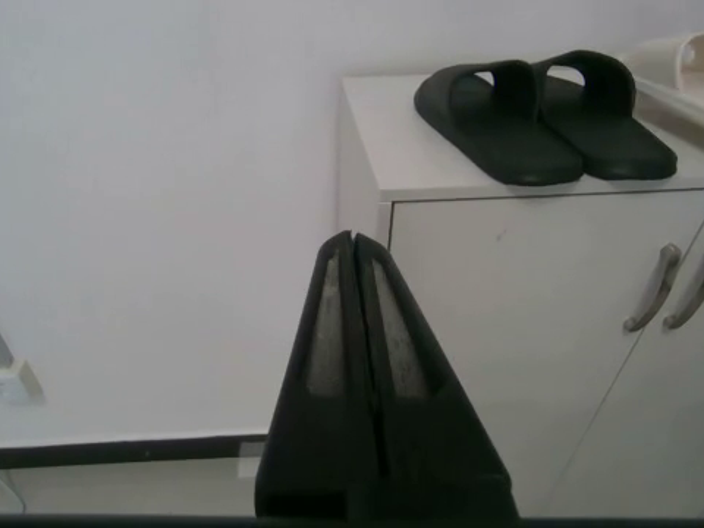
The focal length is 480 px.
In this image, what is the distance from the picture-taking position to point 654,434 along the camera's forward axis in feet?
1.65

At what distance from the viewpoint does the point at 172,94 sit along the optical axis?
469 millimetres

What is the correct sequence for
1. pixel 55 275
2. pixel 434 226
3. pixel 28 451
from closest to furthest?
pixel 434 226 → pixel 55 275 → pixel 28 451

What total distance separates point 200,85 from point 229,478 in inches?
24.95

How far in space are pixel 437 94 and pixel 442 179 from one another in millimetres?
91

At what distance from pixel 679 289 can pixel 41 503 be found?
0.91m

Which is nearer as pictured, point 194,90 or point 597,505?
point 194,90

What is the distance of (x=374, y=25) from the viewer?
18.54 inches

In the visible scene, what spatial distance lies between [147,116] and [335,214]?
0.23 metres

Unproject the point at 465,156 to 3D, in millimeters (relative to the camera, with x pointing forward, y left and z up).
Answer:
(328, -74, 72)

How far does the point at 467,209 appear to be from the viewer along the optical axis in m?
0.30

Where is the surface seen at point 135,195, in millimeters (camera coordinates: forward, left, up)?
(521, 246, 77)

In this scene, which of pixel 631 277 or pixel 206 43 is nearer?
pixel 631 277

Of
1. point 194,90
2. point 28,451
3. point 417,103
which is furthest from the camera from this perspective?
point 28,451

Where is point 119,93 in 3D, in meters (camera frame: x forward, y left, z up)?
(0.459, 0.233, 0.171)

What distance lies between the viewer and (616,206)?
32.0 centimetres

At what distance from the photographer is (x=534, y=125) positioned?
0.35 meters

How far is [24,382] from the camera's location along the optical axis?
636 millimetres

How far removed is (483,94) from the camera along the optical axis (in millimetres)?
391

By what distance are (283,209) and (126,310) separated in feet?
0.84

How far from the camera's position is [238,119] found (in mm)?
493

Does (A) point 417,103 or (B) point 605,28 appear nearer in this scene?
(A) point 417,103

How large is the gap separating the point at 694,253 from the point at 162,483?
79.4 cm
